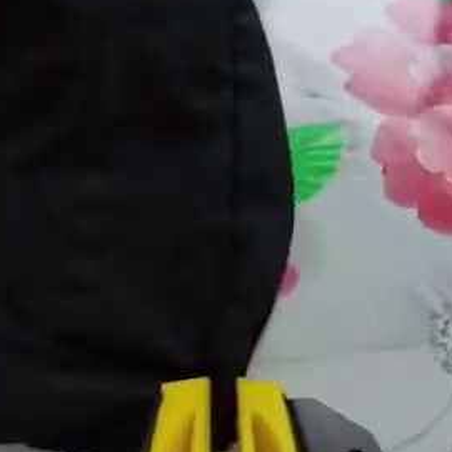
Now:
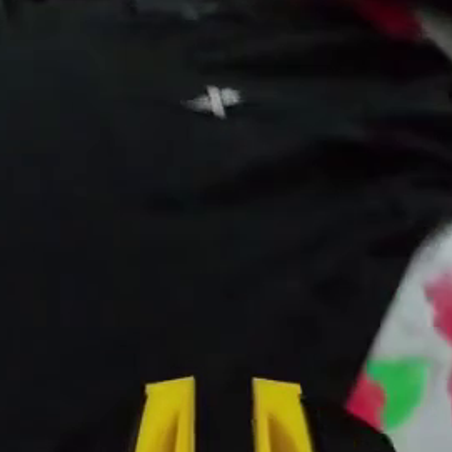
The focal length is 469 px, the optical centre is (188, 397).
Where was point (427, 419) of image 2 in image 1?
[350, 188]
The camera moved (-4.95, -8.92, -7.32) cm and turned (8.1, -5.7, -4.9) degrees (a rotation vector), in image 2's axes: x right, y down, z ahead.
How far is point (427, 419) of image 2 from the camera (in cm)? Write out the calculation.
Same point in image 1: (350, 188)
Lens distortion: too large to triangulate
Depth: about 31.3 cm
